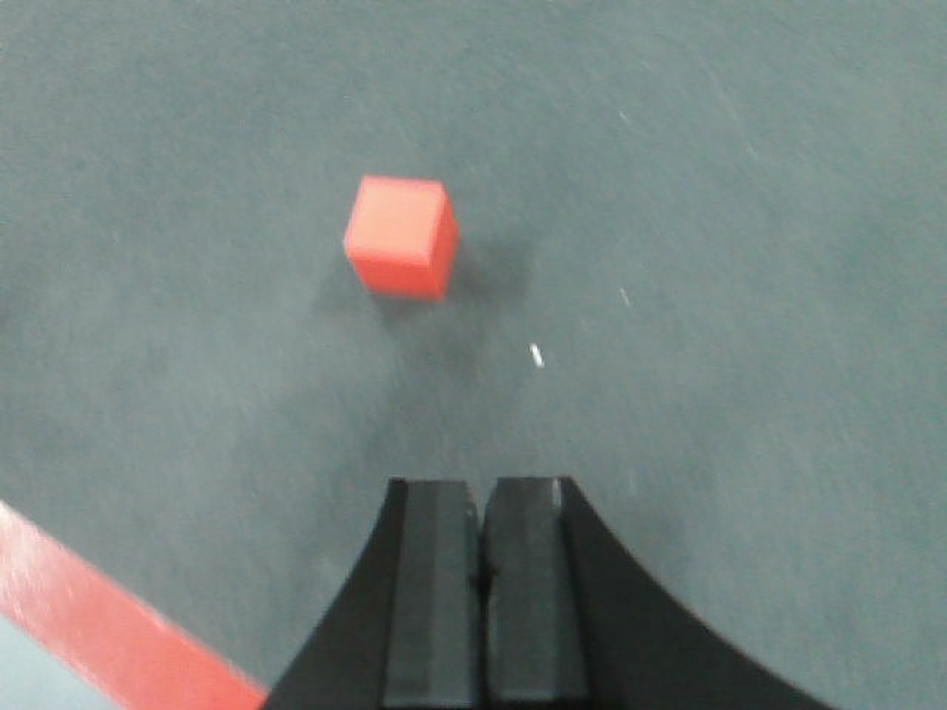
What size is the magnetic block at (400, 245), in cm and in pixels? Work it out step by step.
Actual size ≈ 4.8 cm
Edges: (396, 294), (407, 180)
Size in pixels = √((407 - 396)² + (294 - 180)²) = 115 px
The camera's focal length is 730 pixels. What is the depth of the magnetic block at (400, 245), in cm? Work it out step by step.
Distance from the camera = focal length · actual size / size in pixels = 730 · 4.8 / 115 = 30.5 cm
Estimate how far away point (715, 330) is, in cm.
29.1
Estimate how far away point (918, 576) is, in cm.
24.5
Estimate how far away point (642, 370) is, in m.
0.287
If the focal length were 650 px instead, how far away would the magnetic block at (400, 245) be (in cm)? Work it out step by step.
Distance from the camera = focal length · actual size / size in pixels = 650 · 4.8 / 115 = 27.1 cm
